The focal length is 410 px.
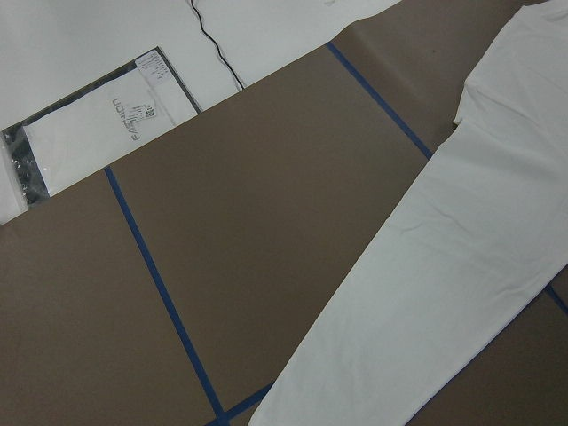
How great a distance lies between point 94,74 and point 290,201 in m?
0.555

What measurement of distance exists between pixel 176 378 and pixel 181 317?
2.85 inches

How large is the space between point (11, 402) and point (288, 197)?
0.434 metres

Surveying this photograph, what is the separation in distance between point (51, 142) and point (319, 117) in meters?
0.528

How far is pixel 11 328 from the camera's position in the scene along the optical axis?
545 mm

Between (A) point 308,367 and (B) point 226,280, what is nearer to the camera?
(A) point 308,367

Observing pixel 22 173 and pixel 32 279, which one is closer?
pixel 32 279

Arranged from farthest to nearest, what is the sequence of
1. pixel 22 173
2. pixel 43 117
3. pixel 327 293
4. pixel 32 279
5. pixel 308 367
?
pixel 43 117
pixel 22 173
pixel 32 279
pixel 327 293
pixel 308 367

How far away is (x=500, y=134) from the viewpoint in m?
0.564

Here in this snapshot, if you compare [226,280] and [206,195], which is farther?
[206,195]

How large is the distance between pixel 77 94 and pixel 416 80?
2.138 ft

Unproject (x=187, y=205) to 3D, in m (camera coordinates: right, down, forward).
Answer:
(-0.137, -0.014, 0.584)

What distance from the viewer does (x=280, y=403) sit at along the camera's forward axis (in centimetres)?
47.0

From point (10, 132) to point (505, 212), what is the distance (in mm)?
886

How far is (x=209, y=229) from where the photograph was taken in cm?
56.5

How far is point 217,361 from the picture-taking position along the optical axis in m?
0.497

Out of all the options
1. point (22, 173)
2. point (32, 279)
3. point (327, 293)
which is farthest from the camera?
point (22, 173)

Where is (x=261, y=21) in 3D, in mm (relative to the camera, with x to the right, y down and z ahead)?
(-47, -398, 847)

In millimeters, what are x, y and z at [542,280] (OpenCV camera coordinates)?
(304, 77, 485)

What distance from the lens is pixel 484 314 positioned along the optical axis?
479 mm

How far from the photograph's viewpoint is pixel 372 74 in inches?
24.84

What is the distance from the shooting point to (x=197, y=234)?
565 millimetres

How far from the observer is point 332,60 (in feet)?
2.135
